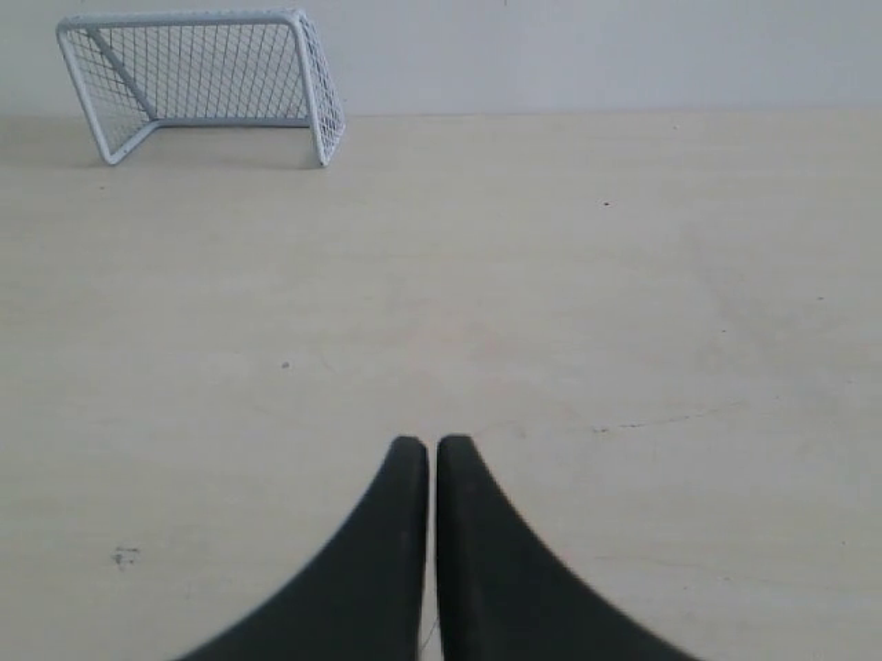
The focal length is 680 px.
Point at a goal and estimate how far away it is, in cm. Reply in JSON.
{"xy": [148, 72], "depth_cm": 64.4}
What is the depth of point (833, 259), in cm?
44.6
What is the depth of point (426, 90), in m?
0.66
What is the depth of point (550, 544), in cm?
29.3
